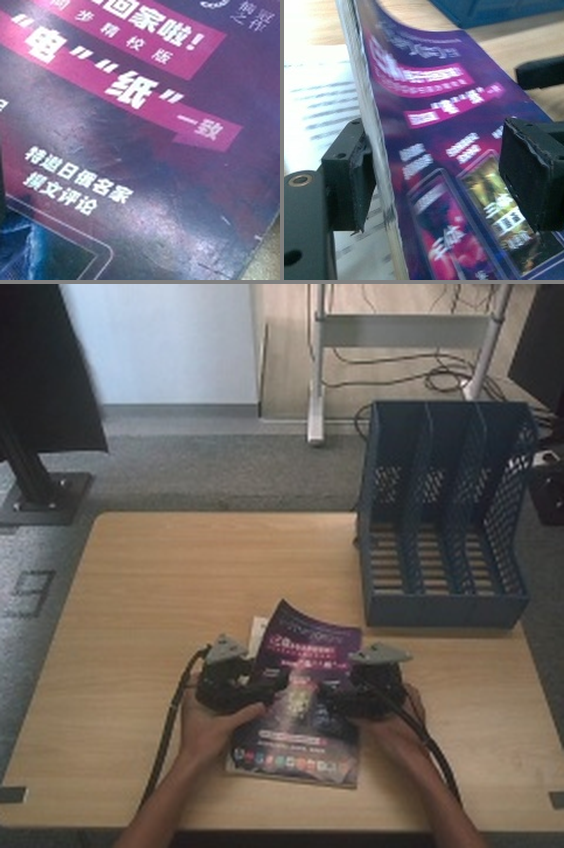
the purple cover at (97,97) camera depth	11.9 centimeters
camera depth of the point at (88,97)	11.9 centimeters
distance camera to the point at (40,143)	11.0 centimeters
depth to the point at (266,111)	11.8 centimeters
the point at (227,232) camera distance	10.1 centimeters
